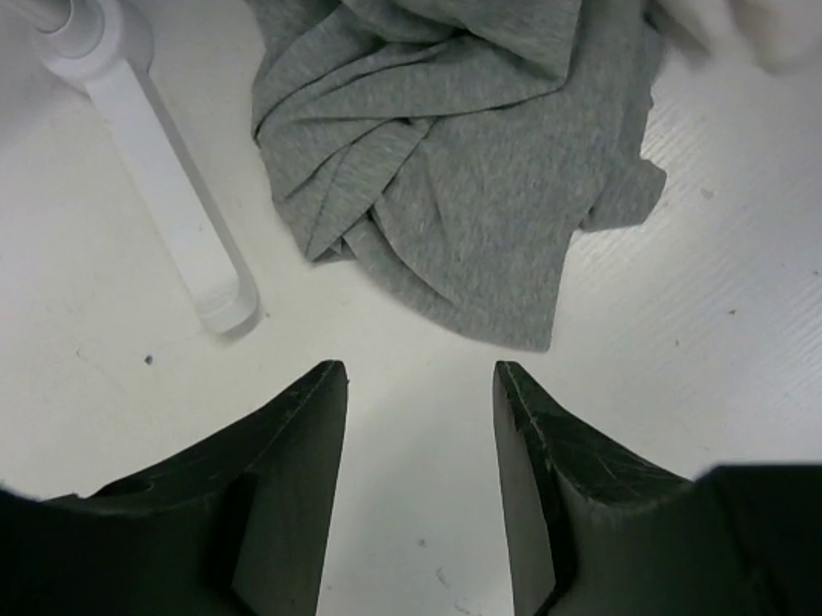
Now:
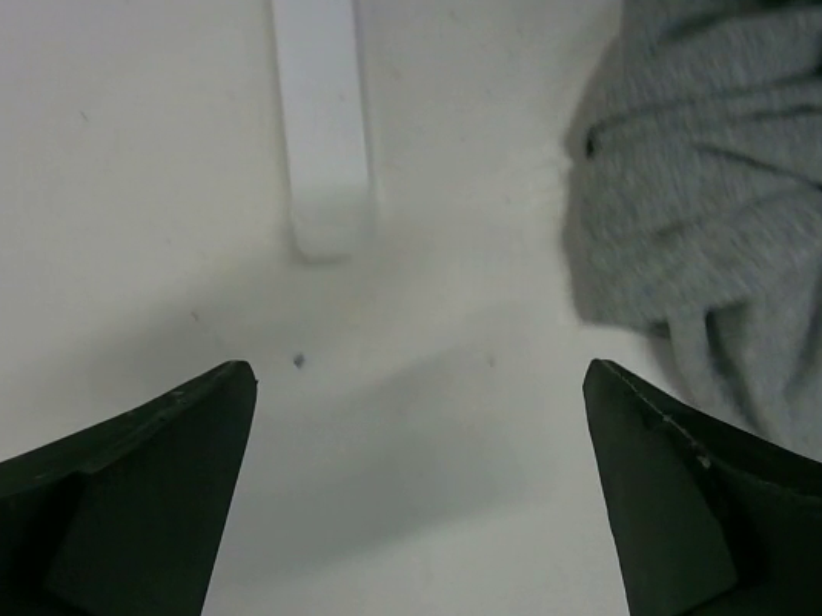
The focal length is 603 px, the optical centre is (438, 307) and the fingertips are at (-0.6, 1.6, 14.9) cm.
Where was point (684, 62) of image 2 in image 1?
[274, 75]
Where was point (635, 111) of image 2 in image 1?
[264, 115]
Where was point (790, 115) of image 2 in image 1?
[349, 83]
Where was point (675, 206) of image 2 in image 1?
[306, 163]
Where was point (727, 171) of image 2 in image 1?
[327, 130]
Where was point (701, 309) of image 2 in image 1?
[352, 223]
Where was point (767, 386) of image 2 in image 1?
[420, 261]
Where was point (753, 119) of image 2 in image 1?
[326, 93]
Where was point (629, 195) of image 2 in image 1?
[281, 167]
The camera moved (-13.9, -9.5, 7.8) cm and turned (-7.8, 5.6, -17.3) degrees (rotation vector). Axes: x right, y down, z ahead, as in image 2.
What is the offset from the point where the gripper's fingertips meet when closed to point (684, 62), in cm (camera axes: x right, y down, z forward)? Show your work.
In image 1: (274, 75)
Lens distortion: small
Corrected for the turn = (274, 75) rotated by (7.8, -5.6, 17.3) degrees = (294, -85)
Parallax in x = 294 - 684 = -390 px
Pixels from centre = 294 - 438 = -144 px
Depth = (focal length * move right - pixels from centre * move ahead) / parallax = (603 * (-13.9) - (-144) * 7.8) / (-390) = (-8381.7 - (-1123.2)) / (-390) = -7258.5 / (-390) = 18.6 cm
Right of the camera: about 7.7 cm
Down from the camera: about -7.7 cm
Offset = (right, down, depth) - fingertips = (7.7, -7.7, 18.6) - (-0.6, 1.6, 14.9) = (8.3, -9.3, 3.7) cm
Would the fingertips close on that exact spot? no
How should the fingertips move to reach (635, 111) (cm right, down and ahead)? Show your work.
In image 1: (264, 115)
Lens distortion: small
Corrected for the turn = (264, 115) rotated by (7.8, -5.6, 17.3) degrees = (271, -44)
Parallax in x = 271 - 635 = -364 px
Pixels from centre = 271 - 438 = -167 px
Depth = (focal length * move right - pixels from centre * move ahead) / parallax = (603 * (-13.9) - (-167) * 7.8) / (-364) = (-8381.7 - (-1302.6)) / (-364) = -7079.1 / (-364) = 19.4 cm
Right of the camera = (x - centre x) * depth / focal length = (635 - 438) * 19.4 / 603 = 6.3 cm
Down from the camera = (y - centre y) * depth / focal length = (111 - 307) * 19.4 / 603 = -6.3 cm
Offset = (right, down, depth) - fingertips = (6.3, -6.3, 19.4) - (-0.6, 1.6, 14.9) = (6.9, -7.9, 4.5) cm
Would the fingertips close on that exact spot? no
